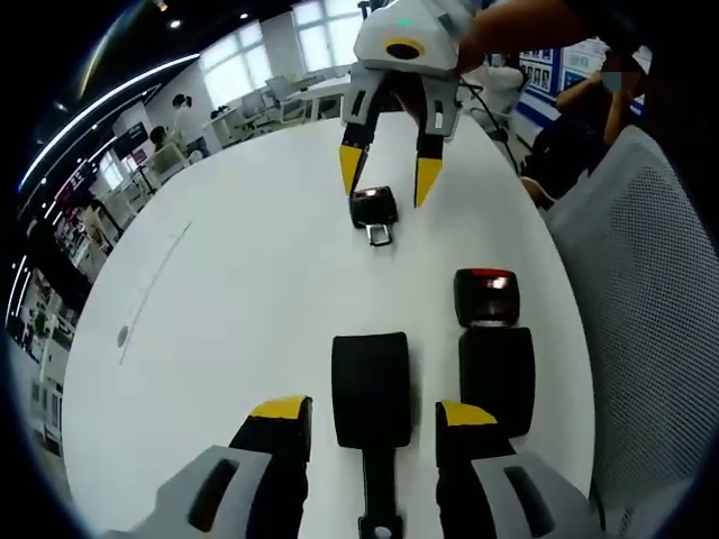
What's the camera's distance to point (352, 262)?
Answer:
Roughly 22.9 centimeters.
Which one is closer to the lens, point (561, 355) or point (171, 358), in this image?
Answer:
Point (561, 355).
Estimate the distance between the camera and point (433, 90).
Answer:
Roughly 15.1 centimeters.
I need to know: is point (404, 345) over 10 centimeters from the camera?
Answer:
Yes.
